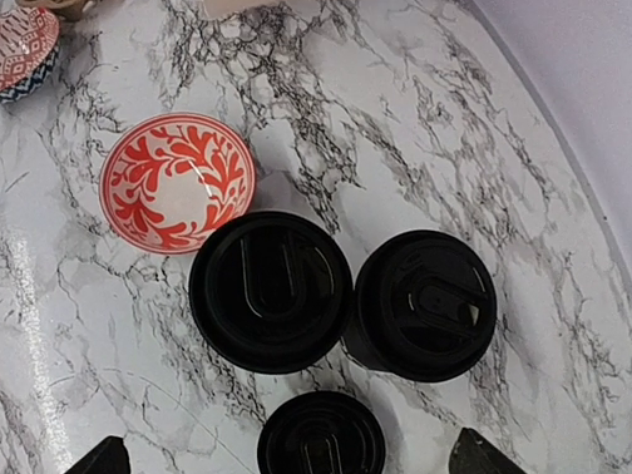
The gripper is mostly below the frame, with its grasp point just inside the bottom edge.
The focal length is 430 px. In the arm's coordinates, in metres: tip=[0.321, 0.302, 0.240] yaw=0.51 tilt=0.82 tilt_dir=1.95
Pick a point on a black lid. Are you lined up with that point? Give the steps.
Black lid: at (320, 444)
Going straight down, the gripper lands at: (248, 419)
Gap right in the picture ≈ 0.050 m
Gap up in the picture ≈ -0.019 m
Picture right, in the arm's axes = (cos(yaw), sin(yaw)) = (cos(0.51), sin(0.51)) = (0.873, 0.488)
Picture up, in the arm's axes = (-sin(yaw), cos(yaw)) = (-0.488, 0.873)
Move = gap right × picture right + gap up × picture up = 0.050 × (0.873, 0.488) + (-0.019) × (-0.488, 0.873) = (0.053, 0.008) m
New position = tip + move = (0.321, 0.302) + (0.053, 0.008) = (0.374, 0.310) m
Length of the move = √(0.053² + 0.008²) = 0.054 m
Lined up (within 0.02 m)? 0.054 ≥ 0.02, so no
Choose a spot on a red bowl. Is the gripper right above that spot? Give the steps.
Red bowl: at (178, 174)
Going straight down, the gripper lands at: (248, 419)
Gap right in the picture ≈ -0.060 m
Gap up in the picture ≈ 0.192 m
Picture right, in the arm's axes = (cos(yaw), sin(yaw)) = (cos(0.51), sin(0.51)) = (0.873, 0.488)
Picture up, in the arm's axes = (-sin(yaw), cos(yaw)) = (-0.488, 0.873)
Move = gap right × picture right + gap up × picture up = -0.060 × (0.873, 0.488) + 0.192 × (-0.488, 0.873) = (-0.146, 0.138) m
New position = tip + move = (0.321, 0.302) + (-0.146, 0.138) = (0.175, 0.440) m
Length of the move = √((-0.146)² + 0.138²) = 0.201 m
Lined up (within 0.02 m)? 0.201 ≥ 0.02, so no
